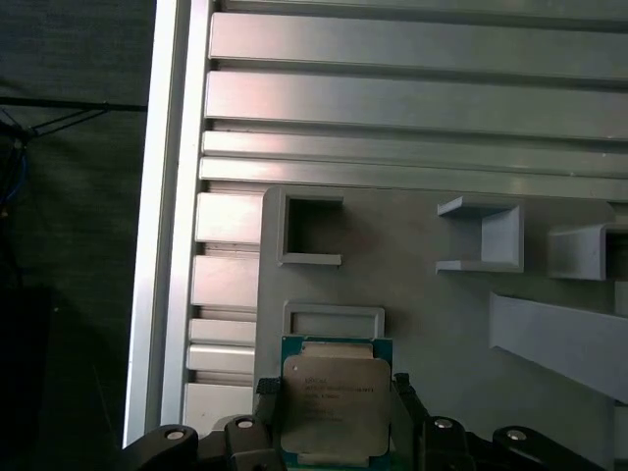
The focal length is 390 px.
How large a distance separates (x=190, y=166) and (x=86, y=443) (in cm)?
116.1

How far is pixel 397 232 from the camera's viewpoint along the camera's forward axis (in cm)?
23.8

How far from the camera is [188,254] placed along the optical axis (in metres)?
0.25

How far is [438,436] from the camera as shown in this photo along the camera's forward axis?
0.11 meters

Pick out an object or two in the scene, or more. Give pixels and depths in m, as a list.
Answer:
- cpu (334, 404): 0.151 m

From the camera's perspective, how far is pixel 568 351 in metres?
0.17

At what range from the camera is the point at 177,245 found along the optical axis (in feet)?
0.81

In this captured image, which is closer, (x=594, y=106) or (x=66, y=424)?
(x=594, y=106)

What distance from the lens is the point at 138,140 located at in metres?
1.13

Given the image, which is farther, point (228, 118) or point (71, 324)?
point (71, 324)

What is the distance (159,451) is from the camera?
0.317 feet

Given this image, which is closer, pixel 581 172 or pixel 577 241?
pixel 577 241

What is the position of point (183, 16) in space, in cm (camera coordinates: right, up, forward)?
(-8.5, 14.8, 25.5)

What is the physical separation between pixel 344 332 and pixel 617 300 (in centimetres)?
17.3

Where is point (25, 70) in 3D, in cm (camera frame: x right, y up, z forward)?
(-86.1, 50.8, 115.5)

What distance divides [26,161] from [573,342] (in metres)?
1.38

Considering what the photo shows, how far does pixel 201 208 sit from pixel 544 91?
0.23 metres

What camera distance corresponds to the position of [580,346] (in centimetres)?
15.8
